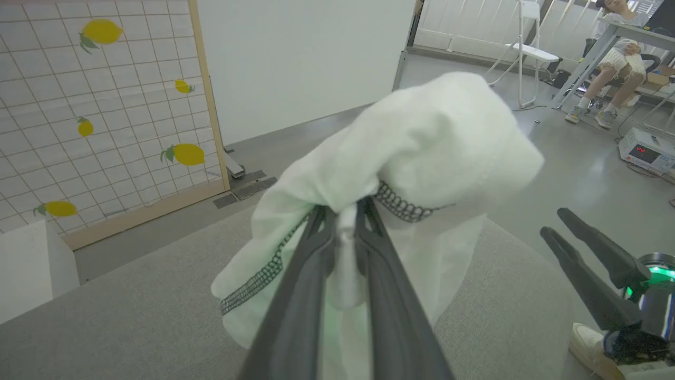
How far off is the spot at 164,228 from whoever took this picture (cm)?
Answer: The spot at 164,228 sits about 81 cm away.
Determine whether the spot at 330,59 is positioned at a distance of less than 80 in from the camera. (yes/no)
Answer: Yes.
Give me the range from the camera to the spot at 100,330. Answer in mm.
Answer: About 277 mm.
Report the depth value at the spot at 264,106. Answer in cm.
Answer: That's 107 cm.
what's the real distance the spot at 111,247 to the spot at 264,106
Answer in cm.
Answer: That's roughly 71 cm.
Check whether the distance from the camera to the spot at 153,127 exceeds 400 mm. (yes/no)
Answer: Yes.
